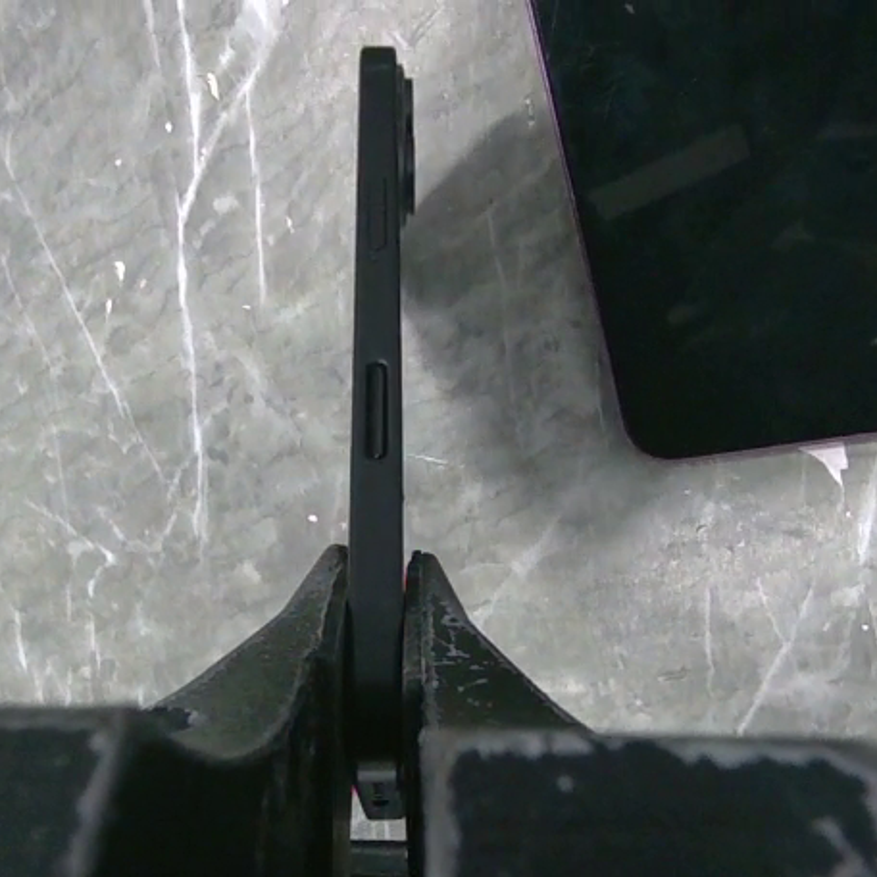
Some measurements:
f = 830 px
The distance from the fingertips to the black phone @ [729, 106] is 12.3 cm.
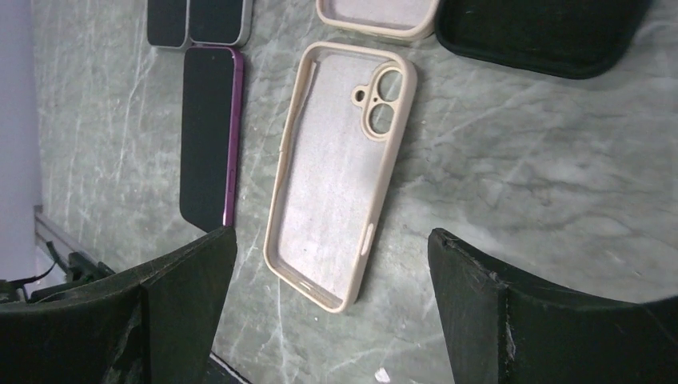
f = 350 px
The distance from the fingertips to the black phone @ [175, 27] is 25.0 cm.
